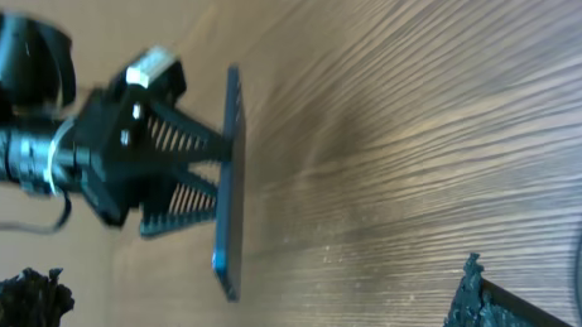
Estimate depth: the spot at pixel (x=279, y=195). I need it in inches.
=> 19
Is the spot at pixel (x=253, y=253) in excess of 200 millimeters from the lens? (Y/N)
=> Y
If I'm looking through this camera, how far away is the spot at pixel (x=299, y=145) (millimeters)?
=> 459
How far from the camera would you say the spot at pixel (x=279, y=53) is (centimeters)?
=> 52
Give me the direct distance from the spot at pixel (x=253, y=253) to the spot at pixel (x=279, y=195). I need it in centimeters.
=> 8
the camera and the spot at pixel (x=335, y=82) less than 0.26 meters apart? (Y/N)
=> N
